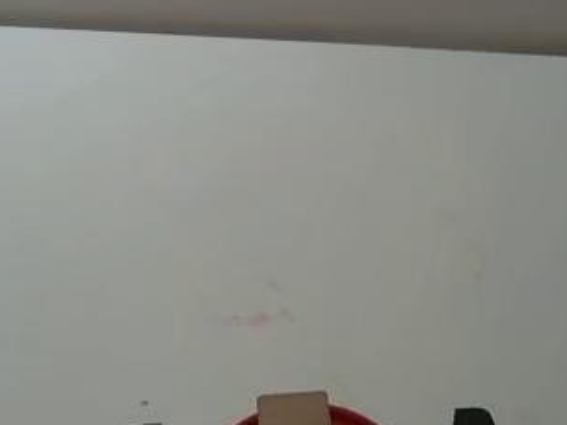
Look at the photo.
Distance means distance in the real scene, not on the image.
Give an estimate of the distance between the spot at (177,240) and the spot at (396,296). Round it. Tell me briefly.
approx 4 inches
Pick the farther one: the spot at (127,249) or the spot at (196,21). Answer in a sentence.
The spot at (196,21) is farther.
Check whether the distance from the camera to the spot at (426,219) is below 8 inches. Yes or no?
No
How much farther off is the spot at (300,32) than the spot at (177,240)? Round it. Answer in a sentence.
The spot at (300,32) is farther by 4 inches.
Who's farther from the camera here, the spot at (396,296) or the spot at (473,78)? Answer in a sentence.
That's the spot at (473,78).
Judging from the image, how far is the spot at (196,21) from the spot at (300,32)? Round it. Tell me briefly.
Straight line: 2 inches.
